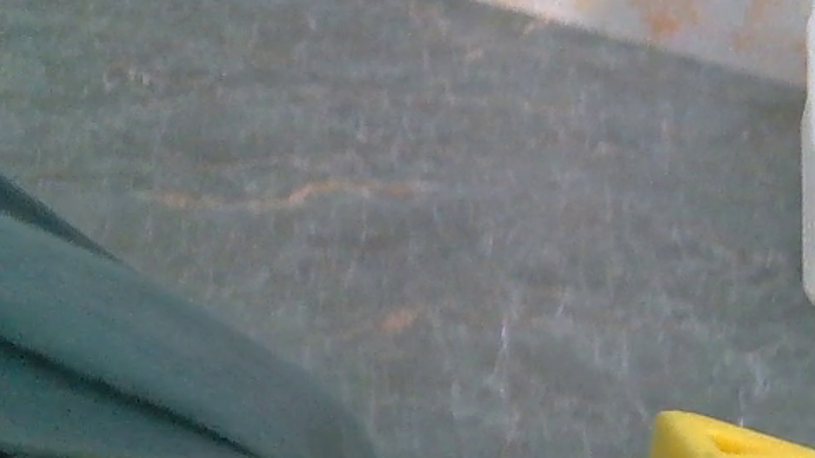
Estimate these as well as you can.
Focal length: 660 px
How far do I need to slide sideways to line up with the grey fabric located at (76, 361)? Left by 1.8 inches.
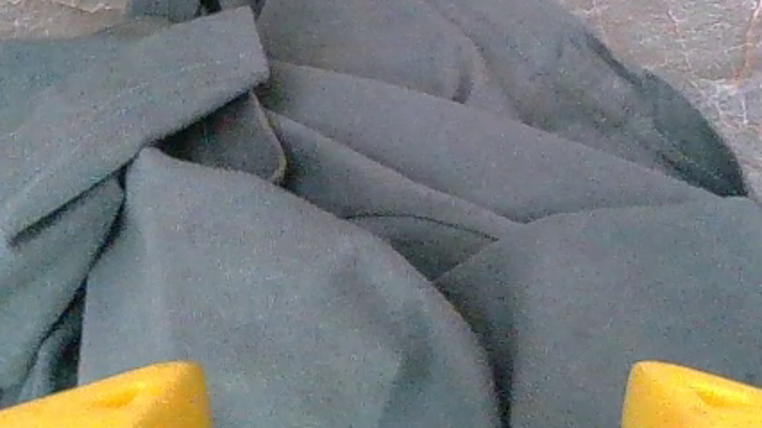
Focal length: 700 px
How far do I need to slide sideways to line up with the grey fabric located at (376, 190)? Left by 0.4 inches.
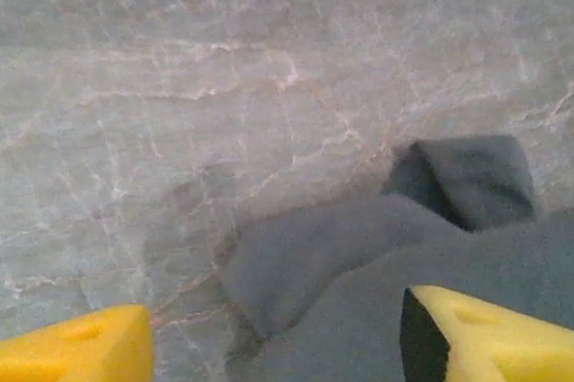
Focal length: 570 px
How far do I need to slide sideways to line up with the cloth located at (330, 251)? Right by 0.9 inches.
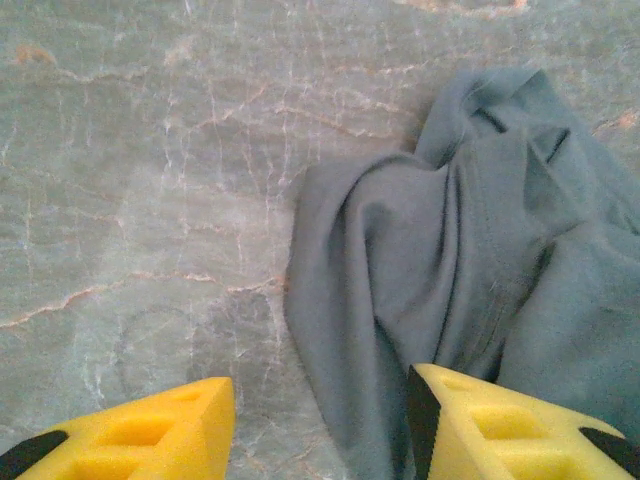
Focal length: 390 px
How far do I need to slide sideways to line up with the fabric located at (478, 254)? Right by 3.3 inches.
